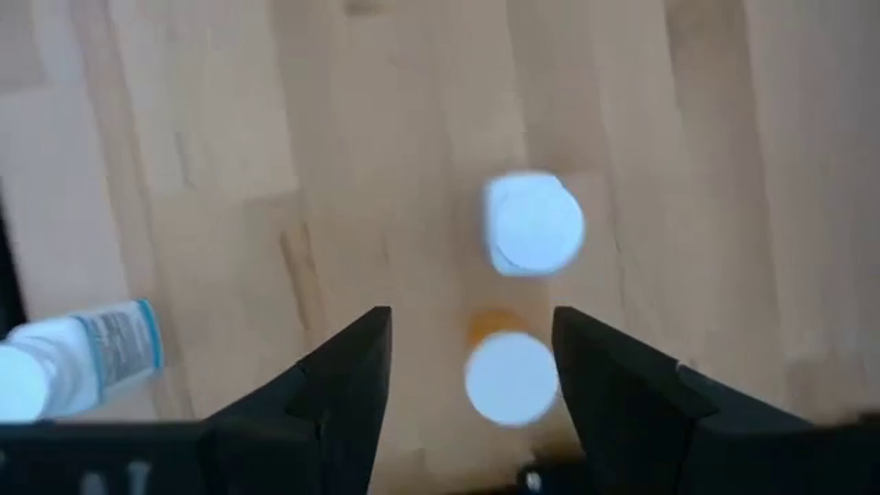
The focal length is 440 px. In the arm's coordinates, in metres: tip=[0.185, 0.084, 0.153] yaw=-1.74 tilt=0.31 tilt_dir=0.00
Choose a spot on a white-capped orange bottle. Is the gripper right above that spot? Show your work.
White-capped orange bottle: at (510, 374)
Going straight down, the gripper lands at: (470, 258)
Offset right in the image: about 0.019 m
Offset up in the image: about -0.050 m
Image right, in the arm's axes = (cos(yaw), sin(yaw)) = (cos(-1.74), sin(-1.74)) = (-0.168, -0.986)
Image up, in the arm's axes = (-sin(yaw), cos(yaw)) = (0.986, -0.168)
Move = offset right * image right + offset up * image up = 0.019 * (-0.168, -0.986) + (-0.050) * (0.986, -0.168) = (-0.052, -0.010) m
Target = tip + move = (0.185, 0.084) + (-0.052, -0.010) = (0.133, 0.074) m
Length of the move = sqrt((-0.052)^2 + (-0.010)^2) = 0.053 m
Lined up (within 0.02 m)? 0.053 >= 0.02, so no
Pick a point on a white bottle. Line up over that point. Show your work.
White bottle: at (534, 224)
Going straight down, the gripper lands at: (470, 258)
Offset right in the image: about 0.026 m
Offset up in the image: about 0.023 m
Image right, in the arm's axes = (cos(yaw), sin(yaw)) = (cos(-1.74), sin(-1.74)) = (-0.168, -0.986)
Image up, in the arm's axes = (-sin(yaw), cos(yaw)) = (0.986, -0.168)
Move = offset right * image right + offset up * image up = 0.026 * (-0.168, -0.986) + 0.023 * (0.986, -0.168) = (0.018, -0.029) m
Target = tip + move = (0.185, 0.084) + (0.018, -0.029) = (0.203, 0.055) m
Length of the move = sqrt(0.018^2 + (-0.029)^2) = 0.034 m
Lined up before the move (within 0.02 m)? 0.034 >= 0.02, so no
